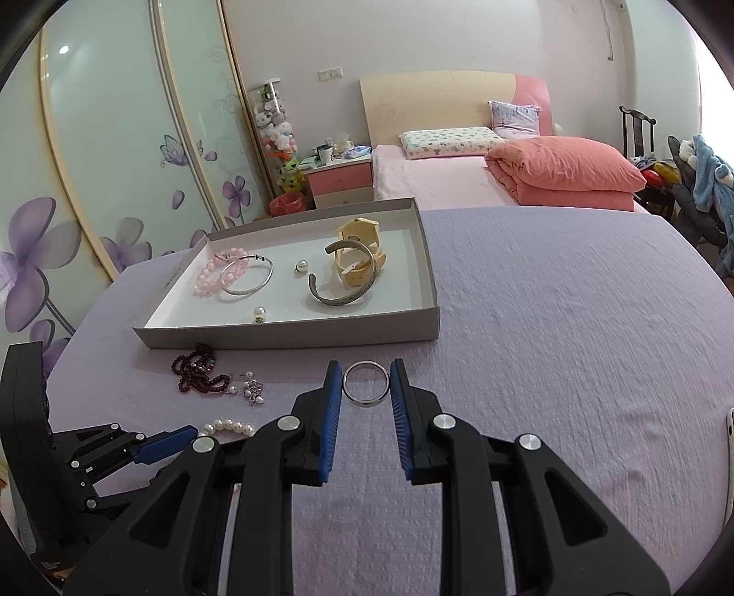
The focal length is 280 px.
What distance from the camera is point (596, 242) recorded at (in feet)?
0.884

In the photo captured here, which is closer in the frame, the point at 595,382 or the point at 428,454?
the point at 428,454

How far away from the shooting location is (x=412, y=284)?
0.266 meters

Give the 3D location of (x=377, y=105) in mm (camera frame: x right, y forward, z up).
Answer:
(81, 1676, 1372)

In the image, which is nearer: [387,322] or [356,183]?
[387,322]

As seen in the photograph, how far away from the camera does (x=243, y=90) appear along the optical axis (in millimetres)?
1577

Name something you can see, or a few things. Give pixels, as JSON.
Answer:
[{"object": "silver ring", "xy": [365, 384]}]

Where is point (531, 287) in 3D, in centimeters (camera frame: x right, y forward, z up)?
(15.6, 23.6, 1.0)

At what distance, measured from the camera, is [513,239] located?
29.9 cm

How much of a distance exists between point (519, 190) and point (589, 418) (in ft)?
3.605

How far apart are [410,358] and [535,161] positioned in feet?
3.441

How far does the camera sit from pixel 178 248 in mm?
1129

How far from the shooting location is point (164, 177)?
1.003 metres

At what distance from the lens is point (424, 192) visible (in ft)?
3.827

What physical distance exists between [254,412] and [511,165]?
1.335 meters

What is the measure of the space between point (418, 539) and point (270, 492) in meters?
0.118

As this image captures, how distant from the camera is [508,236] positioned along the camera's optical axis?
30.6 cm

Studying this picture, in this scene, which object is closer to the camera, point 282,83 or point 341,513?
point 341,513
